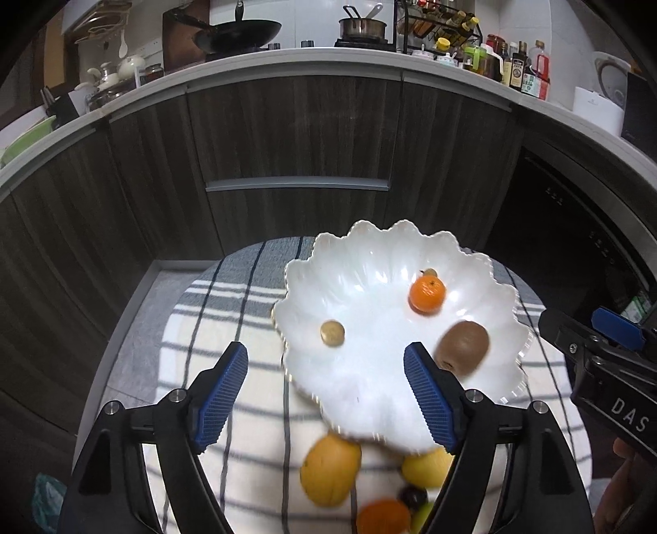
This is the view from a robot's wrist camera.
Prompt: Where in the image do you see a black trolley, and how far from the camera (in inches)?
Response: I don't see any black trolley in this image.

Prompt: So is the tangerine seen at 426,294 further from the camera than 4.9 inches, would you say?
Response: yes

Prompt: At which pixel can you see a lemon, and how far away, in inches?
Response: 426,466, 6 inches

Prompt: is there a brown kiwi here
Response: yes

